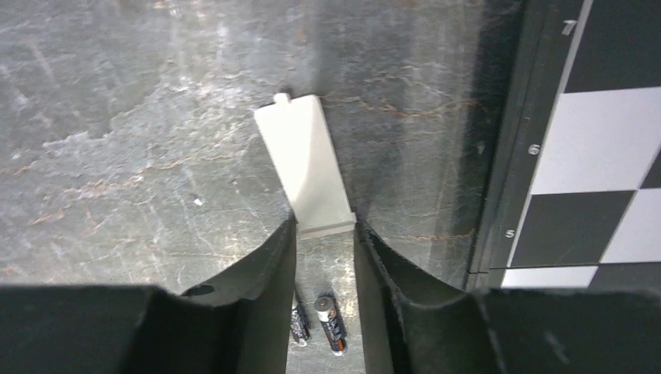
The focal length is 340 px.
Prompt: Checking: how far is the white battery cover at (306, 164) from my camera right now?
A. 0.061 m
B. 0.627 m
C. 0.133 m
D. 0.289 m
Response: C. 0.133 m

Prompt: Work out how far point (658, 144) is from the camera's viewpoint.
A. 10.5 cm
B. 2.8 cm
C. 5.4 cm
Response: A. 10.5 cm

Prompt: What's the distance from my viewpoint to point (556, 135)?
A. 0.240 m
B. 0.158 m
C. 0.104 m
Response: C. 0.104 m

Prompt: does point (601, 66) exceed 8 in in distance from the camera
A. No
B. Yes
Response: A. No

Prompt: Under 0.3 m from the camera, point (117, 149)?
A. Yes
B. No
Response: A. Yes

